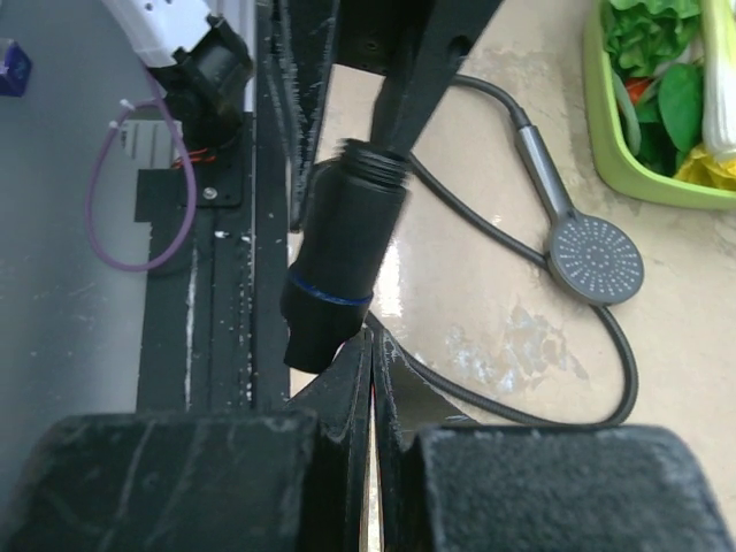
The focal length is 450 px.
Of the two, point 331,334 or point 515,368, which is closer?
point 331,334

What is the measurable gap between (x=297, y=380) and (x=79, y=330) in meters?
0.226

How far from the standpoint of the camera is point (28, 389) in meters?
0.433

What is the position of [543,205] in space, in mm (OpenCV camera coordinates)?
(213, -99, 577)

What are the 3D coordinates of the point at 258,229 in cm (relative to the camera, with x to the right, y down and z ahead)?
(-13.7, -6.2, 52.2)

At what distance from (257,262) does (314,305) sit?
1.327 feet

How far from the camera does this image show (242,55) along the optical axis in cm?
43.3

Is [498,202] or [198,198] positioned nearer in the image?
[198,198]

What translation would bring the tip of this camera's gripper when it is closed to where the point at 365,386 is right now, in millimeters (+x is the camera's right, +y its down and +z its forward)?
(-1, 4, -52)

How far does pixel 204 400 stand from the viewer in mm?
454

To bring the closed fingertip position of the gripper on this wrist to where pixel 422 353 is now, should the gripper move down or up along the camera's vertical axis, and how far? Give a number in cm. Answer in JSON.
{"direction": "down", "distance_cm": 6.1}

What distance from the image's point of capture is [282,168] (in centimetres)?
54.9

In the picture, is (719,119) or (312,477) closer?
(312,477)

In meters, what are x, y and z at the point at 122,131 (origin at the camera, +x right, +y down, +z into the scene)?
(-0.298, -0.177, 0.524)

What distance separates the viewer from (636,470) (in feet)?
0.102

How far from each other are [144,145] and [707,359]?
28.46 inches

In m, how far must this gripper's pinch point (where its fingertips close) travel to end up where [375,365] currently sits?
0.040

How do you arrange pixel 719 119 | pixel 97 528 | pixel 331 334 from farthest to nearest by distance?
pixel 719 119 → pixel 331 334 → pixel 97 528

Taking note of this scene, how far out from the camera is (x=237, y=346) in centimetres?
47.6

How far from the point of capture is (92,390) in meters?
0.441

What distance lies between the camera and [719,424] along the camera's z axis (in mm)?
525

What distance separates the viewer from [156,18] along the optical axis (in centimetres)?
36.7

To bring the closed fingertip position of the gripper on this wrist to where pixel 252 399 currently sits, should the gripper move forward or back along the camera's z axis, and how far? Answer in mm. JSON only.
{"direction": "forward", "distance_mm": 316}

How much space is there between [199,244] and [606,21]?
1.841 ft

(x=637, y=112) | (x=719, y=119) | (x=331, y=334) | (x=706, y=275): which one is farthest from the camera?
(x=706, y=275)

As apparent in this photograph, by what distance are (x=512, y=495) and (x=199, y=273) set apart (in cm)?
50.4

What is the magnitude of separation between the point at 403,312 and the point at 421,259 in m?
0.069
